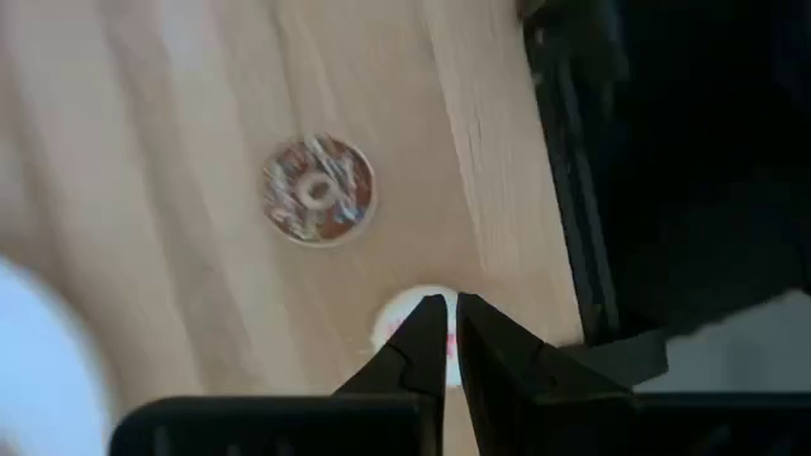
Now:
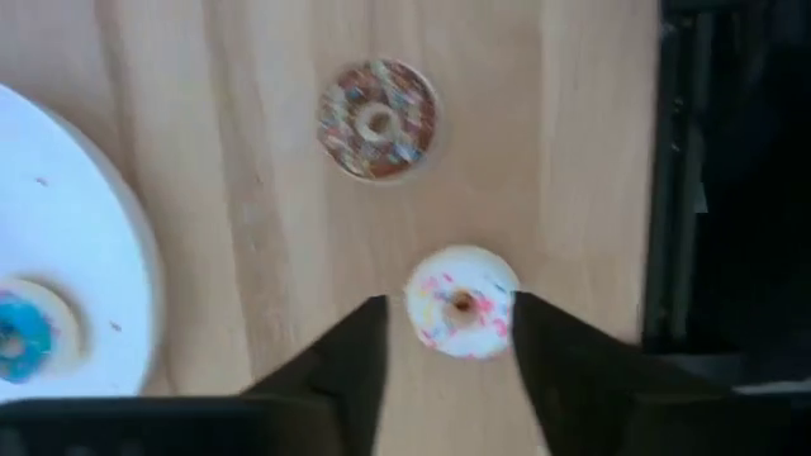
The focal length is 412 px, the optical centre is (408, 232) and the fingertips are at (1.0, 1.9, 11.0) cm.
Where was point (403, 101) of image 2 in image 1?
[338, 167]
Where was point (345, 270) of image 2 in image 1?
[309, 333]
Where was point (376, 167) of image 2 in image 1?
[324, 230]
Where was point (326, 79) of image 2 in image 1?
[263, 160]
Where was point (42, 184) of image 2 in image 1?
out of view
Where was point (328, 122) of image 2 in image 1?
[272, 197]
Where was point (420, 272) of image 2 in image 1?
[382, 318]
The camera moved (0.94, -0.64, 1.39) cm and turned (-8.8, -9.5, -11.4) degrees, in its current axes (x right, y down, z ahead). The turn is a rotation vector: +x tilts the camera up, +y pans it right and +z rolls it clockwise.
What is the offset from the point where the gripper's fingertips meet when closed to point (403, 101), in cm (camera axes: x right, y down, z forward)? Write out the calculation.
In image 1: (338, 167)
Lens distortion: small
Without the rotation = (338, 167) rotated by (8.8, 9.5, 11.4) degrees = (426, 95)
Shift in x = 426 - 403 = 23 px
Pixels from centre = 426 - 408 = 18 px
Depth = (focal length * move right - pixels from centre * move ahead) / shift = (412 * 0.94 - 18 * 1.39) / 23 = (387.28 - 25.02) / 23 = 362.26 / 23 = 15.8 cm
Right of the camera = (x - centre x) * depth / focal length = (403 - 408) * 15.8 / 412 = -0.2 cm
Down from the camera = (y - centre y) * depth / focal length = (101 - 232) * 15.8 / 412 = -5.0 cm
Offset = (right, down, depth) - fingertips = (-0.2, -5.0, 15.8) - (1.0, 1.9, 11.0) = (-1.2, -6.9, 4.8) cm
Between the fingers? no
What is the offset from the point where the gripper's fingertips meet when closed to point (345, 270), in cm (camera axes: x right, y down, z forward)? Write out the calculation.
In image 1: (309, 333)
Lens distortion: small
Without the rotation = (309, 333) rotated by (8.8, 9.5, 11.4) degrees = (369, 253)
Shift in x = 369 - 345 = 24 px
Pixels from centre = 369 - 408 = -39 px
Depth = (focal length * move right - pixels from centre * move ahead) / shift = (412 * 0.94 - (-39) * 1.39) / 24 = (387.28 - (-54.21)) / 24 = 441.49 / 24 = 18.4 cm
Right of the camera = (x - centre x) * depth / focal length = (345 - 408) * 18.4 / 412 = -2.8 cm
Down from the camera = (y - centre y) * depth / focal length = (270 - 232) * 18.4 / 412 = 1.7 cm
Offset = (right, down, depth) - fingertips = (-2.8, 1.7, 18.4) - (1.0, 1.9, 11.0) = (-3.8, -0.2, 7.4) cm
Between the fingers? no
